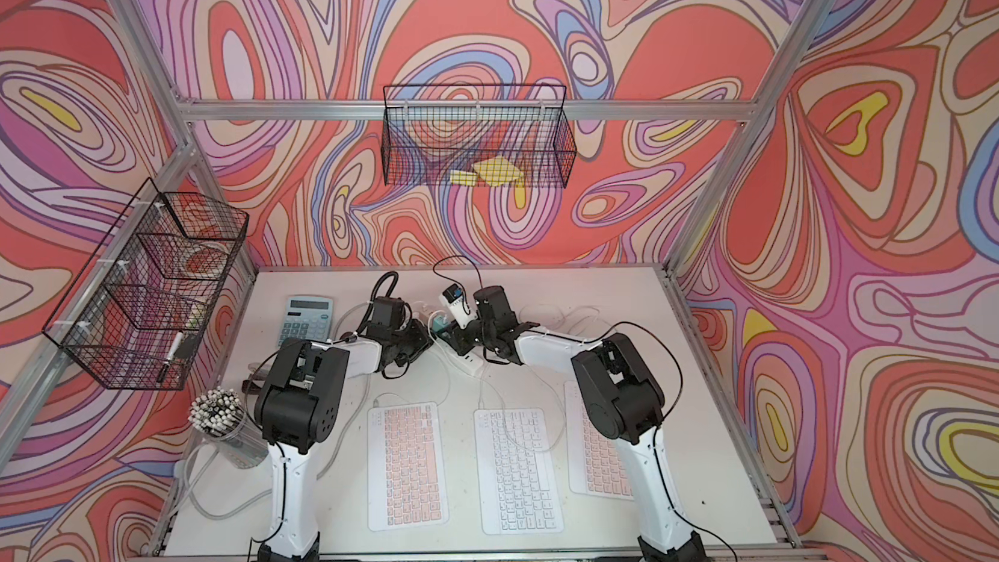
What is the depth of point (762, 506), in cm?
84.0
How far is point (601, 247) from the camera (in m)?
1.232
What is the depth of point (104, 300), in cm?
68.5
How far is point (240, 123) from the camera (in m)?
0.950
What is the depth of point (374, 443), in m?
0.912
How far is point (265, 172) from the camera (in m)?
1.044
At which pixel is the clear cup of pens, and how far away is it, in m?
(217, 413), 0.752 m
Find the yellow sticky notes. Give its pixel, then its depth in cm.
(496, 171), 92.8 cm
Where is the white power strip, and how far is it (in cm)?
(472, 361), 101.3 cm
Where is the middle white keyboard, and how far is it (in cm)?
(519, 494), 84.3 cm
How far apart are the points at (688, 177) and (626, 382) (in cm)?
68.6
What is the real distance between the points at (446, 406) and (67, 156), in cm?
78.2
